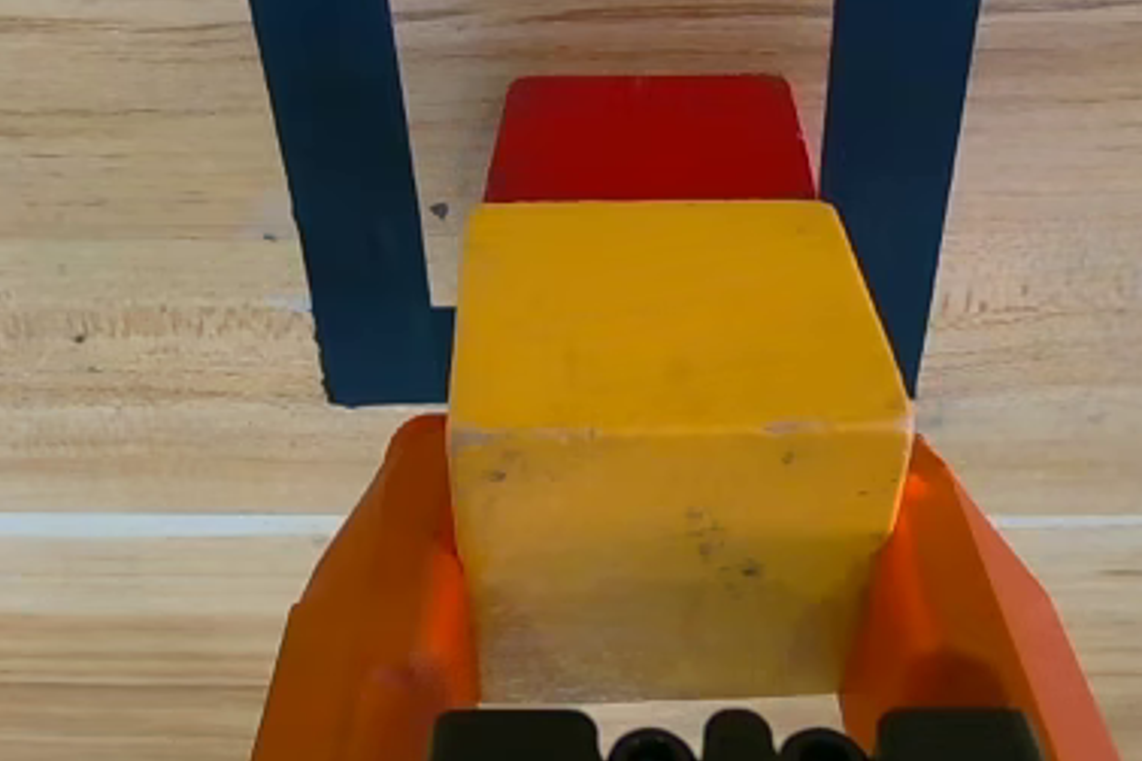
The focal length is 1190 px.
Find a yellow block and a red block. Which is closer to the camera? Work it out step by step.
Yellow block: pixel (680, 413), depth ≈ 10.6 cm
Red block: pixel (580, 134), depth ≈ 15.4 cm
Comparison: 10.6 < 15.4
Closer: yellow block
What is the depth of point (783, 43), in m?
0.167
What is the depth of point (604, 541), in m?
0.112
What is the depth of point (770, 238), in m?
0.126
